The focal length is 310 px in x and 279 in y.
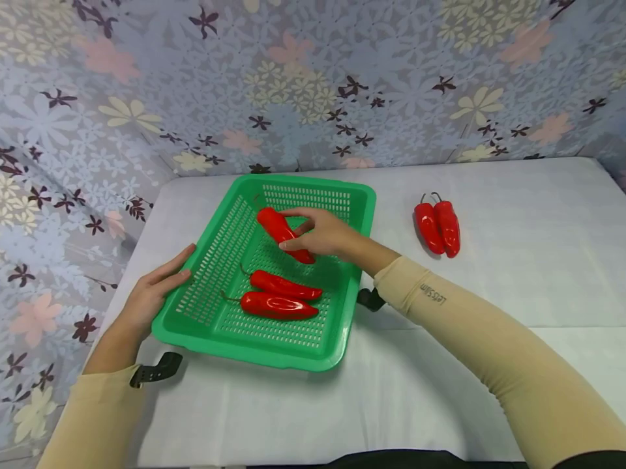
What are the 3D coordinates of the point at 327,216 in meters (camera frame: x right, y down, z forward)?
(0.021, -0.030, 0.459)

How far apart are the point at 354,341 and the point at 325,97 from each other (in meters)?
0.449

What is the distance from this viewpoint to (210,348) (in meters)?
0.416

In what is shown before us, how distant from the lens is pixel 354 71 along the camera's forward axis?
0.484 meters

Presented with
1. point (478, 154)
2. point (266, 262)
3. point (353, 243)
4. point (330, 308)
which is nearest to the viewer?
point (353, 243)

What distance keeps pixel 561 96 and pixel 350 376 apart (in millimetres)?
655

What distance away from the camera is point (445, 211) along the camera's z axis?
23.52 inches

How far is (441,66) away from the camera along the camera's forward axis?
18.34 inches

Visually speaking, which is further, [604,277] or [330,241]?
[604,277]

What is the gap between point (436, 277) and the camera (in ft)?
1.125

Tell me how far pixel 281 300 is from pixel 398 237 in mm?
262

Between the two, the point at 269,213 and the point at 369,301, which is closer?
the point at 369,301

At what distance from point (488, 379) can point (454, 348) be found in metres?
0.042

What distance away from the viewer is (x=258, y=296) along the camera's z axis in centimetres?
51.8

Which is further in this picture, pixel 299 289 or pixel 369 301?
pixel 299 289

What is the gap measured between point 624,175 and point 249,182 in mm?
785

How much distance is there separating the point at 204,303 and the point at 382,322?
0.951ft

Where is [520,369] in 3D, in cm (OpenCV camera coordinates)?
(18.5, 13.4, 26.7)

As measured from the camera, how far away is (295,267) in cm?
58.5

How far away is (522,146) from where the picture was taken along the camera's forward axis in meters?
0.651

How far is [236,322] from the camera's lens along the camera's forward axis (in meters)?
0.548

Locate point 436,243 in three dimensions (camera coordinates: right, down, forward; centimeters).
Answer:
(22.2, 1.9, 55.1)

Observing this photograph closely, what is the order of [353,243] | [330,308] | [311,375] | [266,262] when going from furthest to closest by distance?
[266,262] → [330,308] → [311,375] → [353,243]
